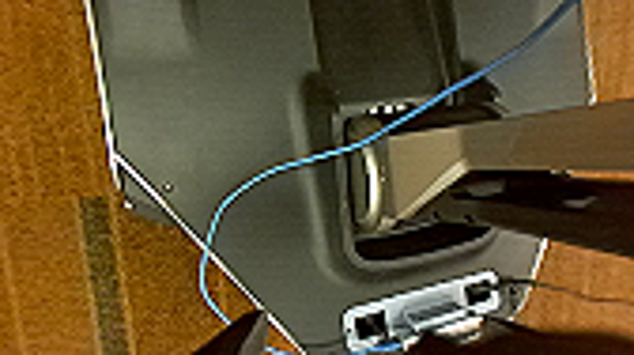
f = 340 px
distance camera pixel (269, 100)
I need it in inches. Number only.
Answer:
14.7
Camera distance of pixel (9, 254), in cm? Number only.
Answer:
58.5
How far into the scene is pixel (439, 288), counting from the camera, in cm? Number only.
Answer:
43.5
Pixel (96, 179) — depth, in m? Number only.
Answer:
0.603
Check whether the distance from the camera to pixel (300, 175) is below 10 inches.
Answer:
nope
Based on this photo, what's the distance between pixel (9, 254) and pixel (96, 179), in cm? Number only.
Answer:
19.0
